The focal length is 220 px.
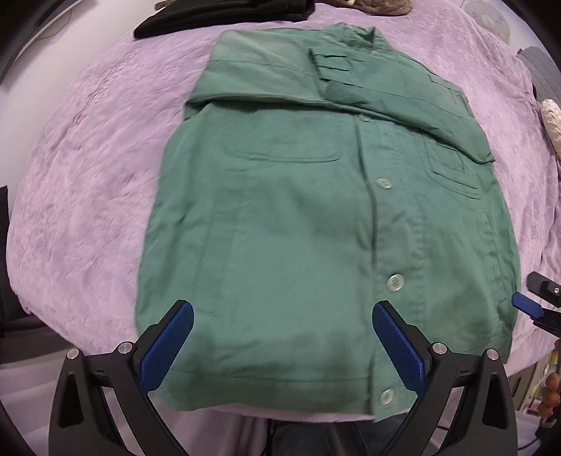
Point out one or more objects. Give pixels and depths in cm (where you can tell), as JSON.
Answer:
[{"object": "green shirt", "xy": [298, 218], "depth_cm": 19.5}, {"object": "purple bedspread", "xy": [87, 168]}, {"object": "placket", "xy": [392, 234], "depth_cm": 18.2}]

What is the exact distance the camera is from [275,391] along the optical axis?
5.61 inches

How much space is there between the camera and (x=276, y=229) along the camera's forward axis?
0.19 metres

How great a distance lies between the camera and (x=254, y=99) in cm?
21.9

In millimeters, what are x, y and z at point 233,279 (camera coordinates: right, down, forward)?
(-40, 34, 176)

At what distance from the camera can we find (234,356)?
0.15m

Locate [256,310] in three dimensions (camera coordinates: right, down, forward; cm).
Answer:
(-2.0, 5.9, 16.8)

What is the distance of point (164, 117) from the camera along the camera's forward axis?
0.23m

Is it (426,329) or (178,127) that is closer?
(426,329)

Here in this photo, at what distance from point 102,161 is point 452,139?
517 millimetres

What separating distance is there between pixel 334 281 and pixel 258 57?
0.32 meters

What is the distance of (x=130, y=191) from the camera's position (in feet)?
0.67

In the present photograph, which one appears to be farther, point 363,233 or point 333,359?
point 363,233

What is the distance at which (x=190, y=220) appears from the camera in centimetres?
18.6

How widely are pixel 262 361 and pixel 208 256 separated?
0.323 feet

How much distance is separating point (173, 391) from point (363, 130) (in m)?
0.34

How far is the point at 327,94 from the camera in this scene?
23.3 cm
